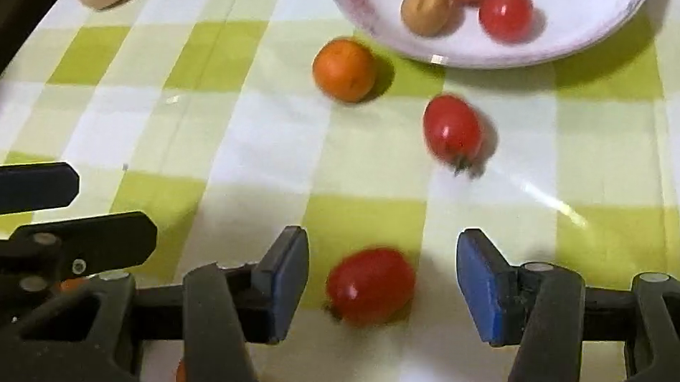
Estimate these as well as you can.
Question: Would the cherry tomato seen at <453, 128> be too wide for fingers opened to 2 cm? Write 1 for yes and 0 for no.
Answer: 1

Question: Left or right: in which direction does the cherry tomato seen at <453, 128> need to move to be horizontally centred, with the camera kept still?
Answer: Left.

